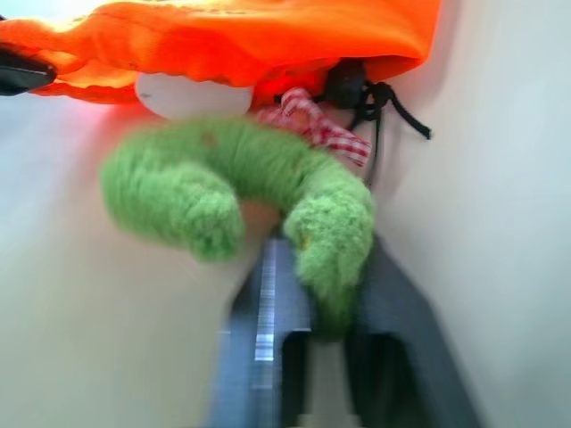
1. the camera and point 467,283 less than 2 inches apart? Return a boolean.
false
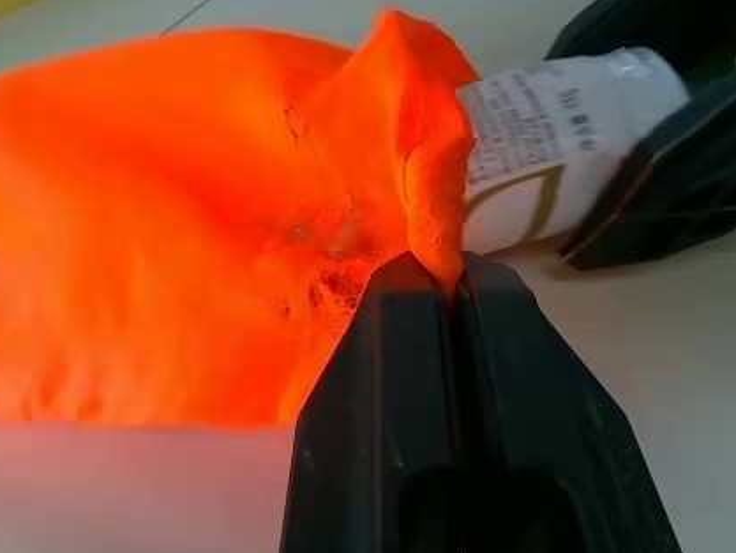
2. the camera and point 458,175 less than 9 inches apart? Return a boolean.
true
